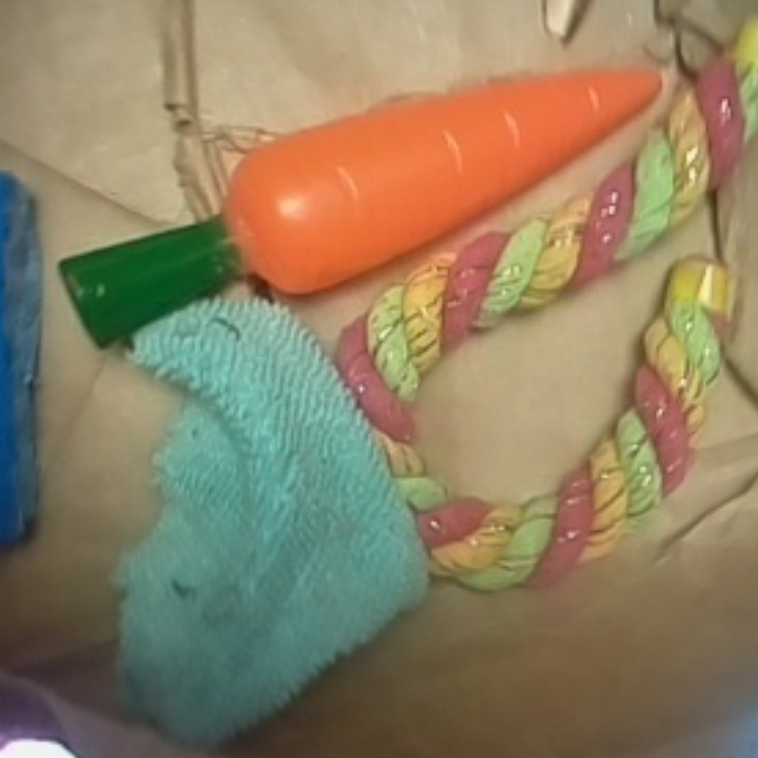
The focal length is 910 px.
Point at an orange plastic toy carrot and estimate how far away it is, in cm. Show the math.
Position in the image: (347, 193)
Endpoints: (76, 304), (658, 71)
Size in the image = sqrt((658 - 76)**2 + (304 - 71)**2) = 627 px
Actual size ~ 12.3 cm
Depth = focal length * actual size / size in the image = 910 * 12.3 / 627 = 17.9 cm
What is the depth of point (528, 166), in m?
0.177
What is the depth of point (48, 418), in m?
0.173
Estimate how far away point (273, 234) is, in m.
0.164
